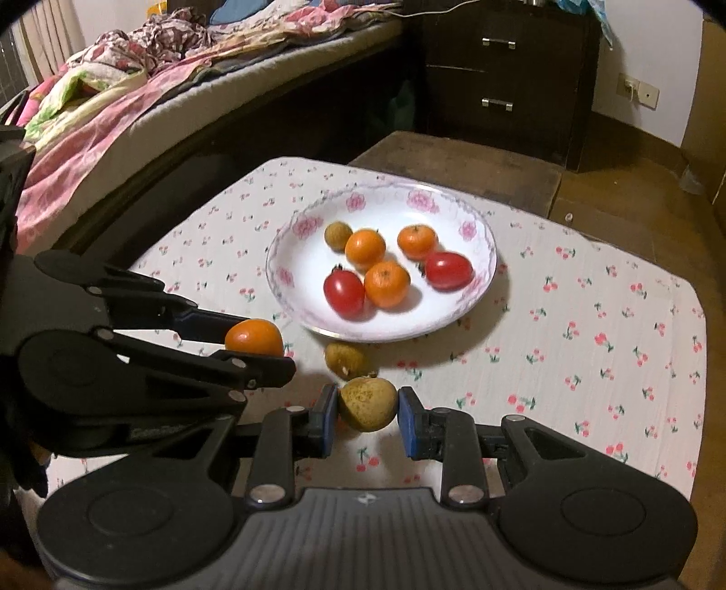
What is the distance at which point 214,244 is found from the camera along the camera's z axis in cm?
35.4

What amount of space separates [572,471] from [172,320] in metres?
0.190

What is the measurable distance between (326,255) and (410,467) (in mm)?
197

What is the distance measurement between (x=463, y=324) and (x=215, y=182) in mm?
434

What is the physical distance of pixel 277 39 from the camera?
464 millimetres

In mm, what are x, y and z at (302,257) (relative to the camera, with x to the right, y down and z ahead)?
(-56, -53, 299)

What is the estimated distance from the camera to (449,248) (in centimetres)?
29.0

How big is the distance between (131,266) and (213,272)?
0.149m

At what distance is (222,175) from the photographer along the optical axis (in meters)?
0.472

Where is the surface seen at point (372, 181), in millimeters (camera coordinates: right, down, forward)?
(8, -161, 385)

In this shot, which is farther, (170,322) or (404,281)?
(404,281)

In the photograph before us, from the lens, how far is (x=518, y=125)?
2.713 feet

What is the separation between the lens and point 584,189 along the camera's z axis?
0.780 meters

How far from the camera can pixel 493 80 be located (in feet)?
2.479

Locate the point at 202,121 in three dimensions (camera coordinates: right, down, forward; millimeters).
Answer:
(-244, -290, 404)

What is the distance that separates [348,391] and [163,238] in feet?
1.208

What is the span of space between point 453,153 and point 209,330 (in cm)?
41.7

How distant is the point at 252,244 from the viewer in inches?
13.53

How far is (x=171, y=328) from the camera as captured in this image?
0.168 meters

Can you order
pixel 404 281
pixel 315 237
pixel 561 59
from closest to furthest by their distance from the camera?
pixel 404 281 → pixel 315 237 → pixel 561 59

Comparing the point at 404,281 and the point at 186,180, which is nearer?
the point at 404,281

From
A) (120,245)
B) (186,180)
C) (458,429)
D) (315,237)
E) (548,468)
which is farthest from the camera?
(186,180)

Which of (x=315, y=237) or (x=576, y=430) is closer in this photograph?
(x=576, y=430)
